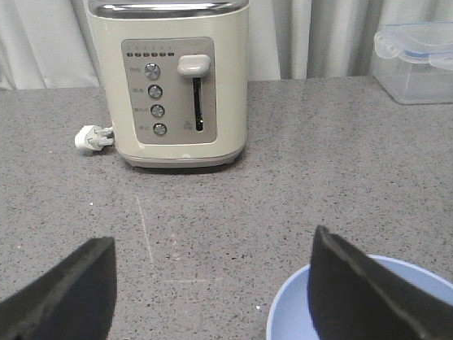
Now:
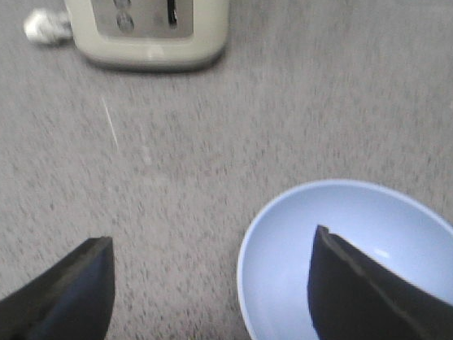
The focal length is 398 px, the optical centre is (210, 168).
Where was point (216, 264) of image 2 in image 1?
out of view
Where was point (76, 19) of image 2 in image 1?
[119, 128]
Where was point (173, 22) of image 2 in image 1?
[200, 126]
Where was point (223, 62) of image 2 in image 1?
[244, 160]
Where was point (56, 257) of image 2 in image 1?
hidden
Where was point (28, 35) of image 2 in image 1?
[77, 145]
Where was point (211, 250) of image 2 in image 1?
[240, 331]
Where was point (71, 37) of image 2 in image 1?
[113, 144]
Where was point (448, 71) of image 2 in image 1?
[452, 162]
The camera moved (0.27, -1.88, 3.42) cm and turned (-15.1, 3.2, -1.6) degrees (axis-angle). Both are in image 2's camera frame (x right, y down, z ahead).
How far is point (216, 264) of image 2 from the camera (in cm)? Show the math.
Same point in image 1: out of view, so can't triangulate
Depth by eye ≈ 27.2 cm
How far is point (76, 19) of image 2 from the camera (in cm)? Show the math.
Same point in image 1: (119, 128)
Lens distortion: small
Corrected for the turn = (119, 128) rotated by (15.1, -3.2, 1.6) degrees = (91, 12)
Disparity in x = 91 − 76 = 15 px
Pixels from centre = 91 − 210 = -119 px
Depth = (focal length × move right − pixels from centre × move ahead) / disparity = (398 × 0.27 − (-119) × 3.42) / 15 = (107.46 − (-406.98)) / 15 = 514.44 / 15 = 34.3 cm
